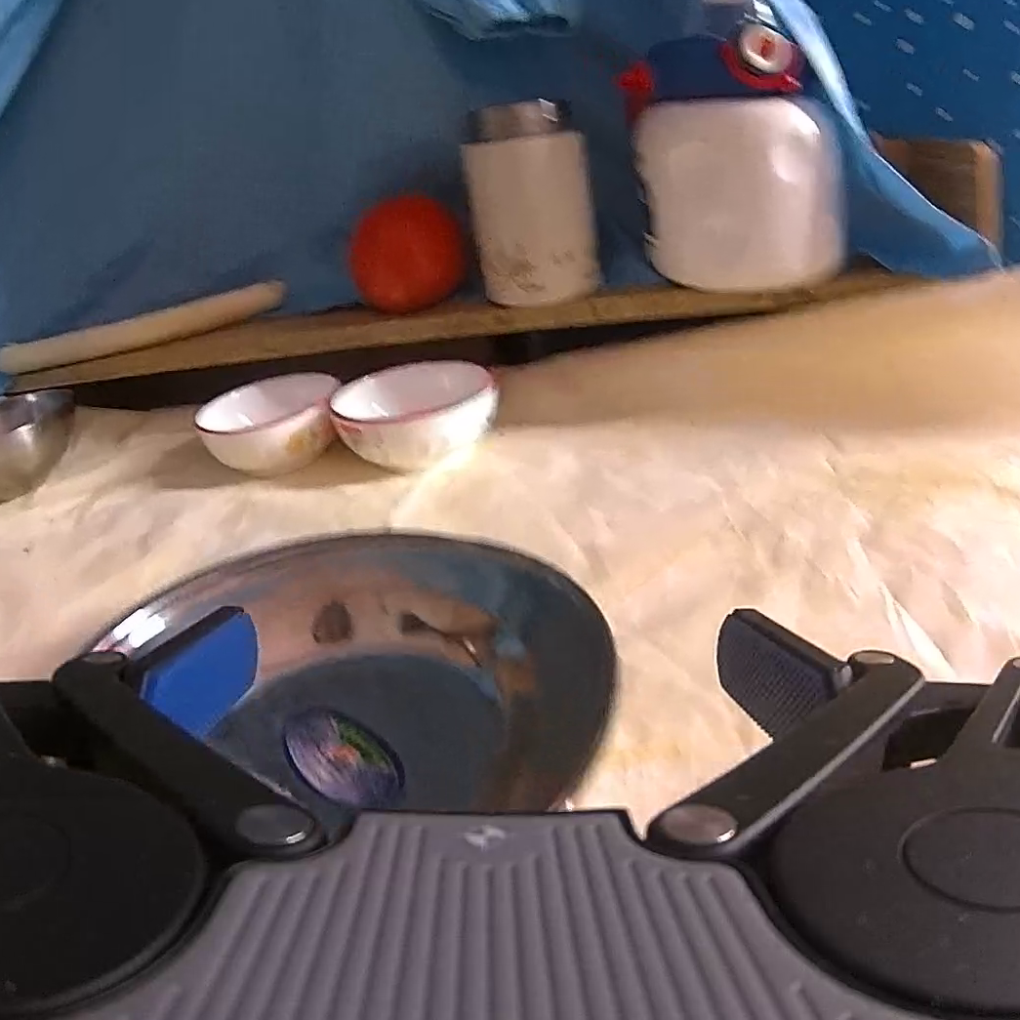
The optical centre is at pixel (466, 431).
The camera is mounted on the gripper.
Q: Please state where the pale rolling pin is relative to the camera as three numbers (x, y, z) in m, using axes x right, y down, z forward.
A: -0.234, -0.067, 0.448
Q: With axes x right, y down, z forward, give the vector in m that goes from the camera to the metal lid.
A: 0.016, -0.161, 0.344
